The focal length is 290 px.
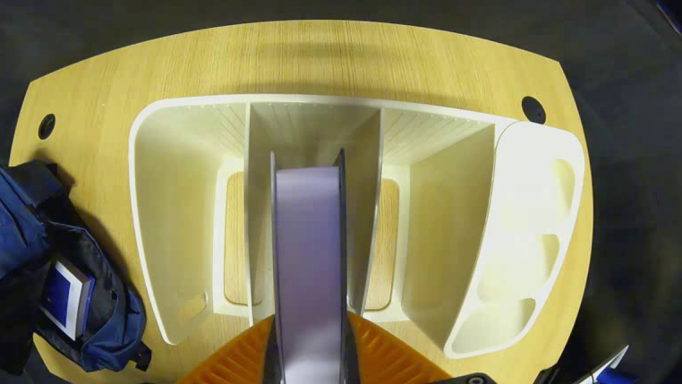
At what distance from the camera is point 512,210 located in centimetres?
18.7

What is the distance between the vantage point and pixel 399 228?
34.6cm

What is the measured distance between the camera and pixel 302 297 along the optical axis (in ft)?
0.407

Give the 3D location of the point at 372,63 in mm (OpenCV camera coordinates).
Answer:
(49, -201, 362)

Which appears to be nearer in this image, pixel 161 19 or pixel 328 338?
pixel 328 338

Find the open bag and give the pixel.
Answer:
(12, 224)

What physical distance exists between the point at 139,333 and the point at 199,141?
34.0 cm

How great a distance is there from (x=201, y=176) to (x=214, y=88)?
158 mm

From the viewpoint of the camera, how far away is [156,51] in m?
0.336

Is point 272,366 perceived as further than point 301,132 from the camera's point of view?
No

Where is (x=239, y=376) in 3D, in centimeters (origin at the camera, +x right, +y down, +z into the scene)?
(-3.5, 7.7, 8.1)

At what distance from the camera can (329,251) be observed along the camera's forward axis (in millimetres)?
128

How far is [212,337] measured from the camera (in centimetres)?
31.9

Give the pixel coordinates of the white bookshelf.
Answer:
[183, 228]

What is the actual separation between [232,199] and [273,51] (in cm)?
23.9

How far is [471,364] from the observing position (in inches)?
13.80

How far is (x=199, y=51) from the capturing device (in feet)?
1.125

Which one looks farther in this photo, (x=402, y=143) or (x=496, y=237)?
(x=402, y=143)
